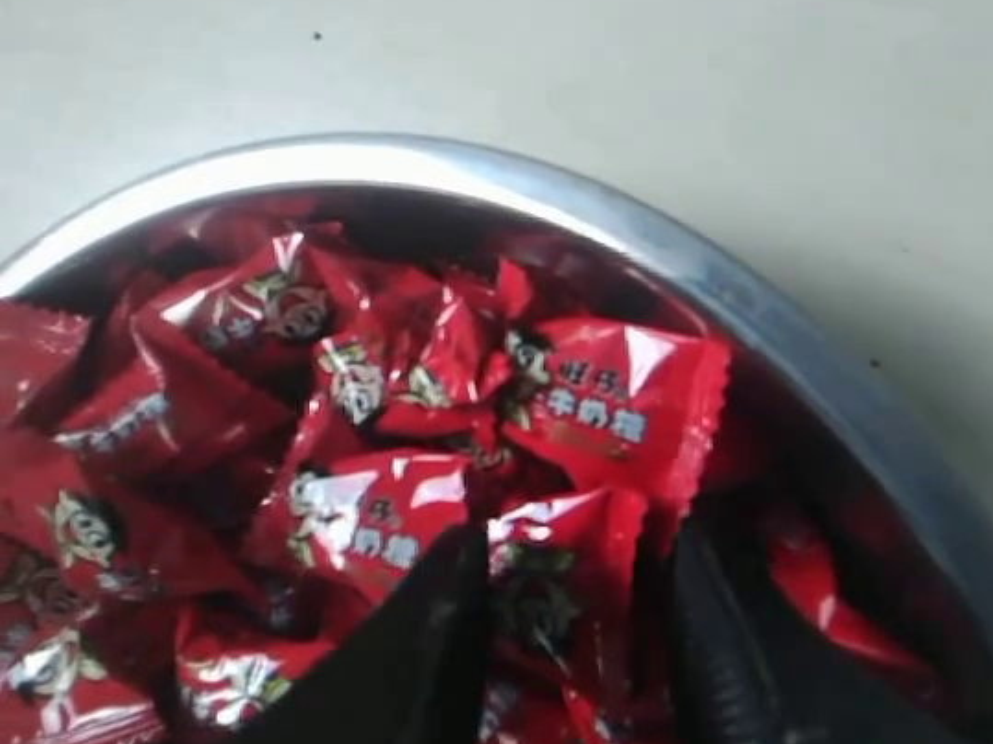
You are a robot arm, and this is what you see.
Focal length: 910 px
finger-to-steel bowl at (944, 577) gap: 4.5 cm
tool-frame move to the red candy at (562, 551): left 0.3 cm / up 0.4 cm / forward 0.2 cm
